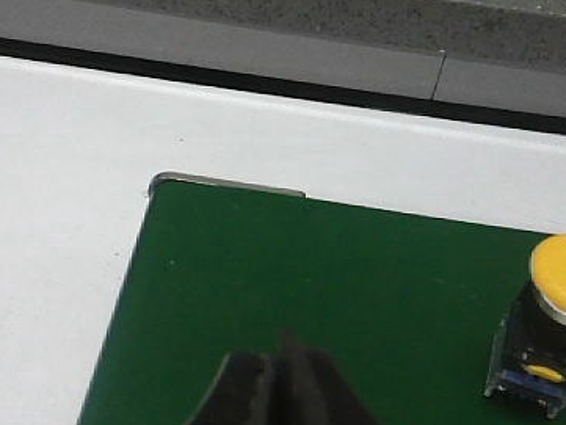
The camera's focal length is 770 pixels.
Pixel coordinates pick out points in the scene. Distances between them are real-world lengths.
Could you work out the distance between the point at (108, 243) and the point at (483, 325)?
approximately 0.22 m
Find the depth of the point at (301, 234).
approximately 0.38 m
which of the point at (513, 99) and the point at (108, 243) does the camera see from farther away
the point at (513, 99)
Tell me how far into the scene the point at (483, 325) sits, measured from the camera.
approximately 0.35 m
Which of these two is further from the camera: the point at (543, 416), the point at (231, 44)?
the point at (231, 44)
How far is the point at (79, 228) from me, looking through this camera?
approximately 0.46 m
